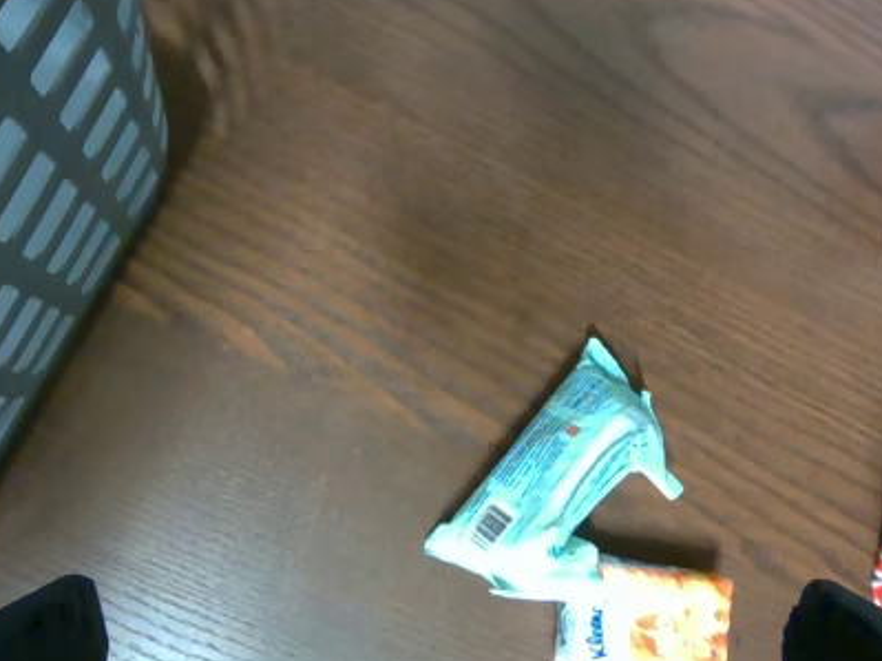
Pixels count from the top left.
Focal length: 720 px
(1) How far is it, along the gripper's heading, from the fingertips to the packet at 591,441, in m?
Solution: 0.198
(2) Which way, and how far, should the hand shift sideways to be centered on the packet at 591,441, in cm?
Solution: right by 6.7
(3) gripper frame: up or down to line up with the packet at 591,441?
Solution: down
